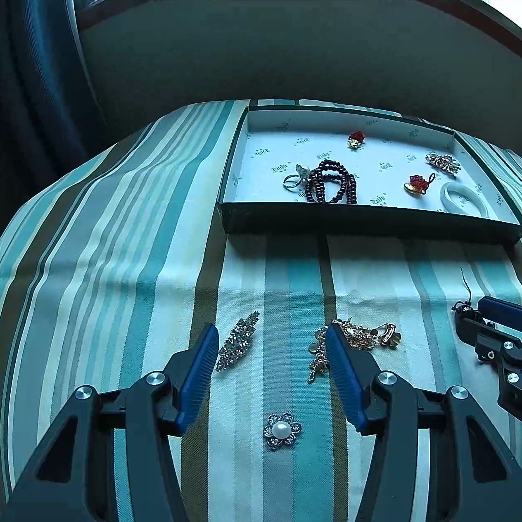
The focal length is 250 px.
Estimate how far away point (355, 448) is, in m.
0.117
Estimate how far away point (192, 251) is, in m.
0.201
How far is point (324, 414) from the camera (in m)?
0.131
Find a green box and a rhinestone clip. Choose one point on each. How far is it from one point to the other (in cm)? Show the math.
Green box: pixel (372, 224), depth ~ 19.2 cm
Rhinestone clip: pixel (238, 340), depth ~ 15.2 cm
Gap in the image plane ~ 12.9 cm
Depth gap = 19.2 - 15.2 = 4.0 cm
Straight-line distance = sqrt(gap in the image plane**2 + depth gap**2) = sqrt(12.9**2 + 4.0**2) = 13.5 cm
